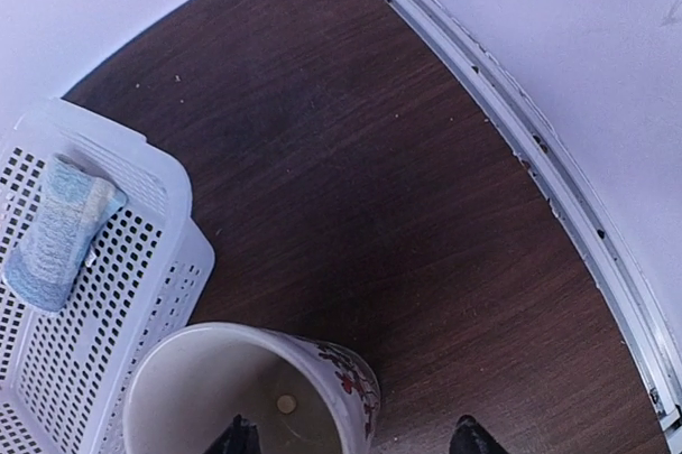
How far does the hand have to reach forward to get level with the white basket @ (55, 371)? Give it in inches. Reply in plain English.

5.7in forward.

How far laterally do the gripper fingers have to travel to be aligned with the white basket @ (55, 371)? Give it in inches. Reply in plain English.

It comes to 11.6in to the left.

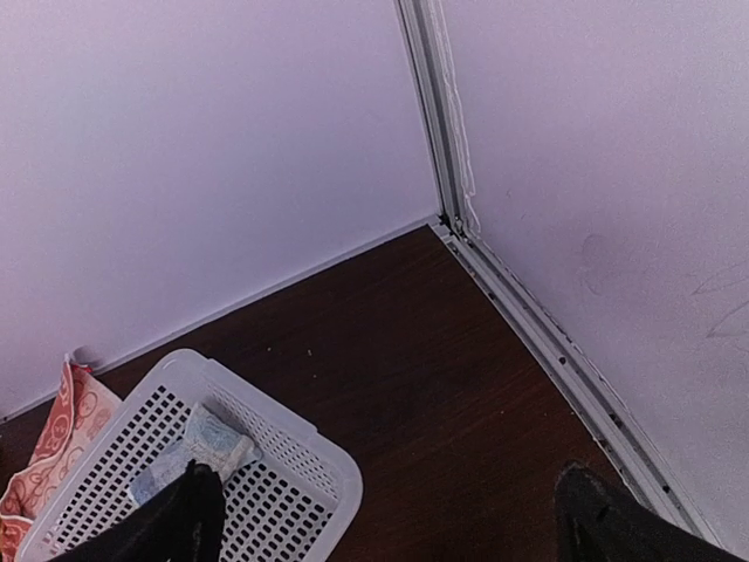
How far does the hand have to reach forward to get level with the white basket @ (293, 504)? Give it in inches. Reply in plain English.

6.1in forward.

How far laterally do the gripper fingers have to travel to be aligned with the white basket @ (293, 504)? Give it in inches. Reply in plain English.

It comes to 3.4in to the left.

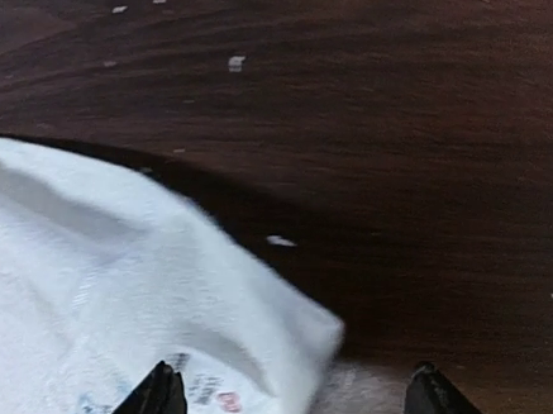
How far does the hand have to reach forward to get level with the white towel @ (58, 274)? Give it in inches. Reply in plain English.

2.4in forward.

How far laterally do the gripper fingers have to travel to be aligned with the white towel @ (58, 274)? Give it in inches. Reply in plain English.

It comes to 3.8in to the left.

